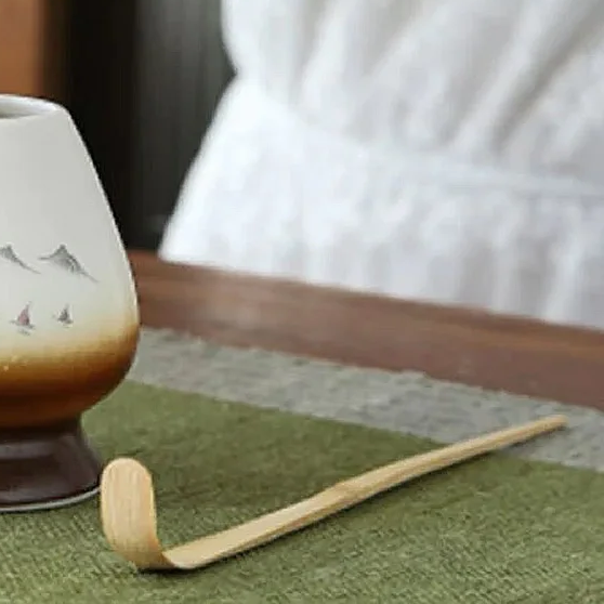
Input: In this picture, how far from the camera is the bamboo tea scoop (cm)? Round it. Leave out the unit.
Output: 66
